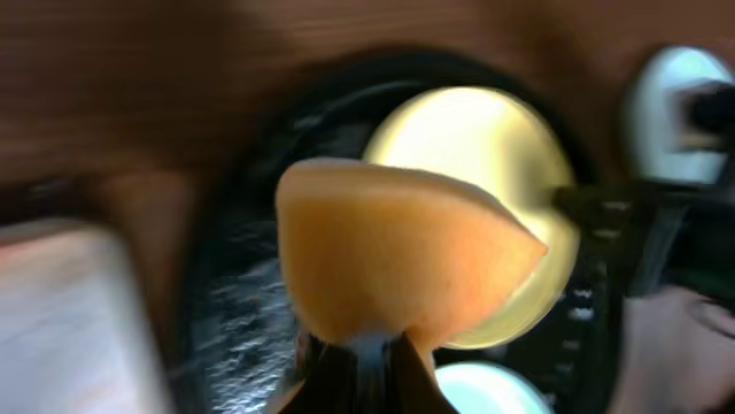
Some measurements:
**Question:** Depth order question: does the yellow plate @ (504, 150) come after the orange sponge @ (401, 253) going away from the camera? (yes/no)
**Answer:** yes

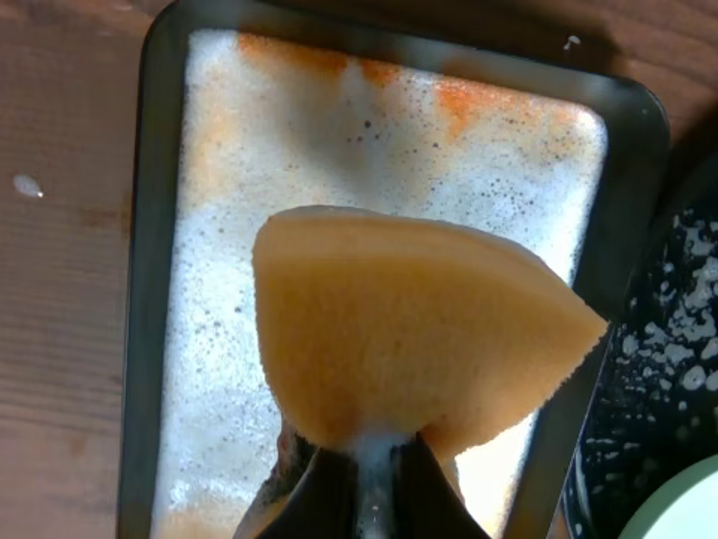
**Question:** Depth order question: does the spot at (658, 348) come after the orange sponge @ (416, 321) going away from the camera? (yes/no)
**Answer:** yes

